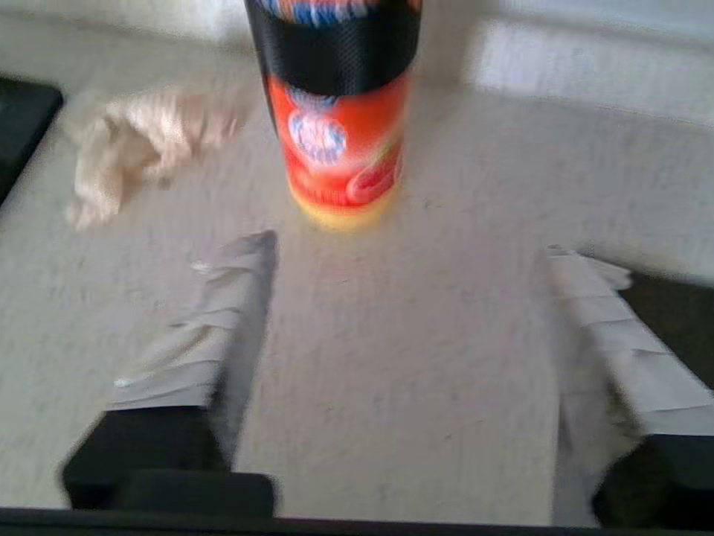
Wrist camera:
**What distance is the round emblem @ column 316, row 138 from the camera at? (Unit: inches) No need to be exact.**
8 inches

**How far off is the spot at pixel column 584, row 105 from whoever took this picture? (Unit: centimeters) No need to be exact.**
28 centimeters

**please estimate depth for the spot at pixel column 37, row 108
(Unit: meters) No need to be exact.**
0.27 meters

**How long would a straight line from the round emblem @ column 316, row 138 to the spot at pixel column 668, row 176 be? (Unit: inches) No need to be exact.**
8 inches

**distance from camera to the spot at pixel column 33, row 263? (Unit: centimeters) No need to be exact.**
24 centimeters

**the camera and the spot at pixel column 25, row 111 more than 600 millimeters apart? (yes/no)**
no

